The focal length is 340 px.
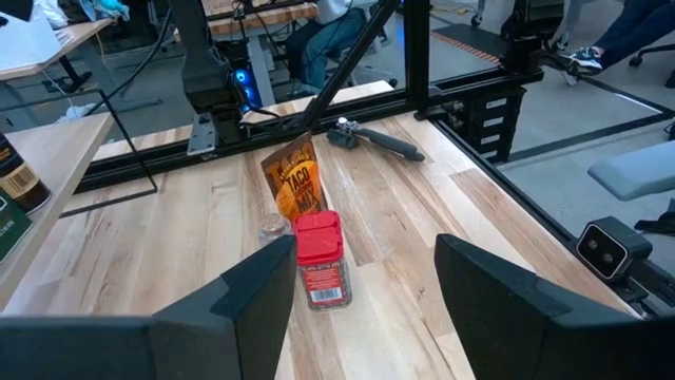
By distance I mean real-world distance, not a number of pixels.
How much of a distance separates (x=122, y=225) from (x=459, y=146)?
545 mm

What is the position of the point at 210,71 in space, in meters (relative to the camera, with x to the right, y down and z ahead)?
(-0.206, -0.193, 0.541)

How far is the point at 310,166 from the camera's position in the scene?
375 millimetres

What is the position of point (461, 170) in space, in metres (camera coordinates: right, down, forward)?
(0.182, -0.034, 0.511)

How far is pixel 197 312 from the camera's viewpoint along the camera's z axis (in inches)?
2.37

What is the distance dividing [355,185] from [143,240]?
316 millimetres

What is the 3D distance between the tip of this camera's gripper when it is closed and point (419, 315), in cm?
26.2

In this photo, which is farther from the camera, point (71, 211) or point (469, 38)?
point (469, 38)

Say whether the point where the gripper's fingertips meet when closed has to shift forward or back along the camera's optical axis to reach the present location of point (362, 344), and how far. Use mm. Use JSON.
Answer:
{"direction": "forward", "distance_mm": 214}

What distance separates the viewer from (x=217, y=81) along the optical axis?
54.7cm

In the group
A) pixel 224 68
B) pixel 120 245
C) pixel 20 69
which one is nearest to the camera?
pixel 120 245

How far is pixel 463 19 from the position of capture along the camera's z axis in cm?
391.2

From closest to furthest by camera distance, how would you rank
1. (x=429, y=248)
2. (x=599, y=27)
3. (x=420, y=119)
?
(x=429, y=248) → (x=420, y=119) → (x=599, y=27)

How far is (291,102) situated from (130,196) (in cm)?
38.7

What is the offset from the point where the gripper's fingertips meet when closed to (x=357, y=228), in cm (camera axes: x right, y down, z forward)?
(1.2, 2.7, 33.7)

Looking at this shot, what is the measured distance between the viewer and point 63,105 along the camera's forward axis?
132.83 inches

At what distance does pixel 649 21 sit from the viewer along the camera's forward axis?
203.7 centimetres

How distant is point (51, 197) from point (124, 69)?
432.1cm

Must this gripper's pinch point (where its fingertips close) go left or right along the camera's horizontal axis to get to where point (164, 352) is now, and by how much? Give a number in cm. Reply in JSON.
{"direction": "left", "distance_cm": 3.1}

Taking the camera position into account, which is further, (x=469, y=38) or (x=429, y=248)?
(x=469, y=38)

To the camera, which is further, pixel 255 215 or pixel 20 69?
pixel 20 69

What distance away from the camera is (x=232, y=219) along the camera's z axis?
49.4 cm

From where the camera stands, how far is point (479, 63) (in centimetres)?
283.8

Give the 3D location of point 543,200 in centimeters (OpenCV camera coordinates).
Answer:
(92.6, 3.2, 154.1)

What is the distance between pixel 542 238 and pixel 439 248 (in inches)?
14.04

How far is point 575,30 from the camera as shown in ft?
9.934

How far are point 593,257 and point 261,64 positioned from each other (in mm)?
2127
